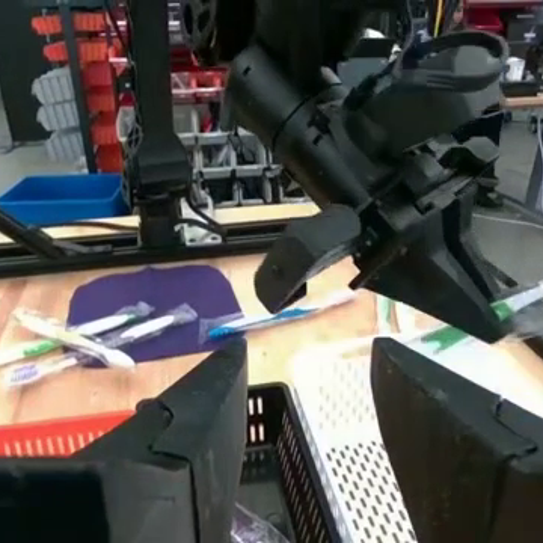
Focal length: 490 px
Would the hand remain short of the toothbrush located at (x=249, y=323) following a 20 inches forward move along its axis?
nope
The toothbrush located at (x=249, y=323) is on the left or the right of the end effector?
left
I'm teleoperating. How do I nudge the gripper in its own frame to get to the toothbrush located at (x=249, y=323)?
0.9 inches left / 7.0 inches down / 14.7 inches forward
